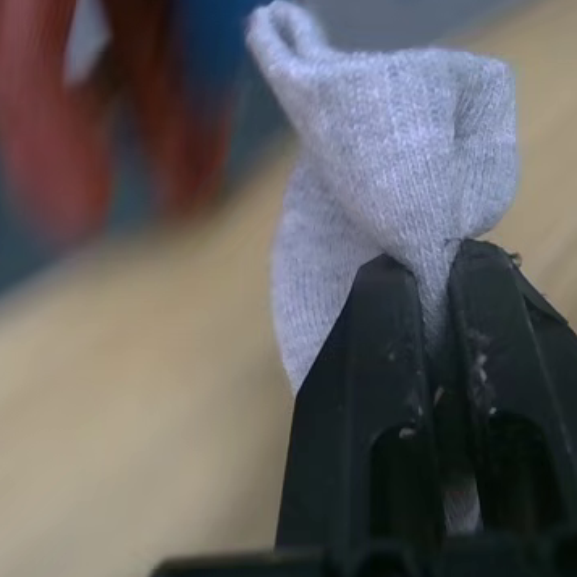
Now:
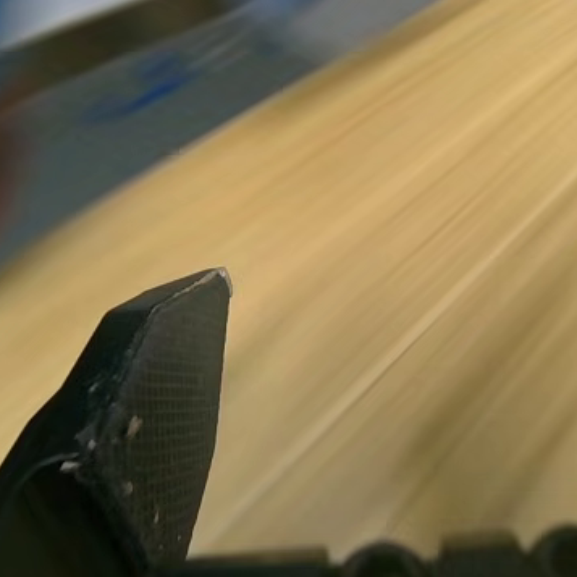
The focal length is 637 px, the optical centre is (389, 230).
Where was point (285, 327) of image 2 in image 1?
hidden
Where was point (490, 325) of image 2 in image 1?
out of view
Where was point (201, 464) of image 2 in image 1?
on the gripper
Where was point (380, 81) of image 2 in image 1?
hidden
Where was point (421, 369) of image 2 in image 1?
hidden
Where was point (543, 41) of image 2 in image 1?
out of view
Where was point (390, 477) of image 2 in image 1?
hidden
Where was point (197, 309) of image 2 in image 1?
on the gripper
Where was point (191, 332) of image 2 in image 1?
on the gripper
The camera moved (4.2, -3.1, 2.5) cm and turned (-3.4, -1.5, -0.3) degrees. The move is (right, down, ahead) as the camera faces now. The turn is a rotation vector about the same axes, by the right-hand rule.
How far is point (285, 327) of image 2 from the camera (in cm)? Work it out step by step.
Match in image 1: hidden, so can't triangulate
Depth ≈ 19.0 cm
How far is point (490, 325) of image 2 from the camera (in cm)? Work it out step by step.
Match in image 1: out of view, so can't triangulate
Depth ≈ 20.1 cm
